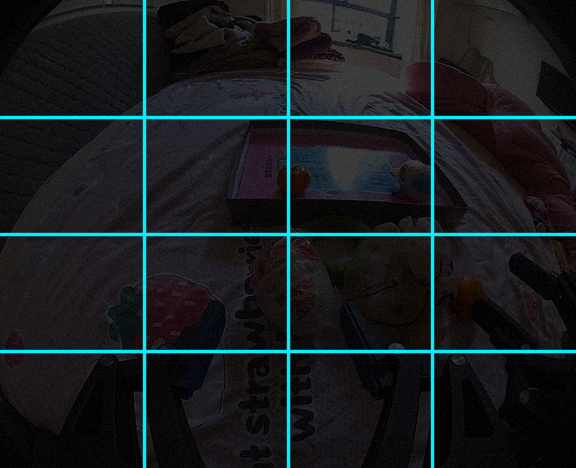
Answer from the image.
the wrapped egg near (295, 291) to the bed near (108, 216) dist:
27.2cm.
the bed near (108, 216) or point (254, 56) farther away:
Point (254, 56).
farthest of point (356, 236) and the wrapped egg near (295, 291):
Point (356, 236).
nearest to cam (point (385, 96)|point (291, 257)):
Point (291, 257).
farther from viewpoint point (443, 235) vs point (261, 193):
Point (261, 193).
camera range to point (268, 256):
14.8cm.
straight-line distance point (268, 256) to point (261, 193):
13.3cm.
